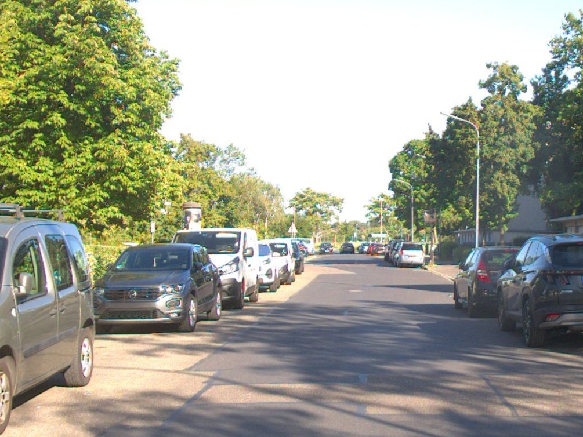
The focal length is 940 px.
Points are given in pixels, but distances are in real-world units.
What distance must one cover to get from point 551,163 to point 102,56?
146 ft

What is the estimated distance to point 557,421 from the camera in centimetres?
807

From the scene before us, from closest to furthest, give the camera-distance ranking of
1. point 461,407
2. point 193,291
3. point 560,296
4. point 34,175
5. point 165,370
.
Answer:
point 461,407 → point 165,370 → point 560,296 → point 193,291 → point 34,175

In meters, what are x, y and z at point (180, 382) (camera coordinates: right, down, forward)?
(-1.29, 1.82, 11.04)

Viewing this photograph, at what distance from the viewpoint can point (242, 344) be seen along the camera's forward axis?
49.9 ft

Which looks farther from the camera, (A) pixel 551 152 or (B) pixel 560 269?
(A) pixel 551 152

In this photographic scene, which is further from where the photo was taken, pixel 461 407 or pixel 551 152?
pixel 551 152

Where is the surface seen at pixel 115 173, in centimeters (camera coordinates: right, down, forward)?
(-512, -125, 2799)

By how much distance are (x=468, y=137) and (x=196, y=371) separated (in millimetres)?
47114

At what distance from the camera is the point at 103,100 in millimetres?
27280

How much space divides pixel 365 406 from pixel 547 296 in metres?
5.12

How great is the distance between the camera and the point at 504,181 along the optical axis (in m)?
56.4

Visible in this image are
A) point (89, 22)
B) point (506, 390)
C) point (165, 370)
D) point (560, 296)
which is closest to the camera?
point (506, 390)

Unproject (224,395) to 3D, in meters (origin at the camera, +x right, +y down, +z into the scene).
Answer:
(-0.71, 1.80, 10.02)

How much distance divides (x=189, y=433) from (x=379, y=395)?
244 cm

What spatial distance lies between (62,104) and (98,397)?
18475mm

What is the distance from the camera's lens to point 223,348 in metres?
14.8

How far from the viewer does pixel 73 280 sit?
10368 millimetres

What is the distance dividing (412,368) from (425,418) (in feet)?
11.3

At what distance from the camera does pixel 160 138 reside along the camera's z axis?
1131 inches

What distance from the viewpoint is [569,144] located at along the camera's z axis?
61.3 meters

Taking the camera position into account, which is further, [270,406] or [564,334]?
[564,334]

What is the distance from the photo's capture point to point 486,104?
56914mm
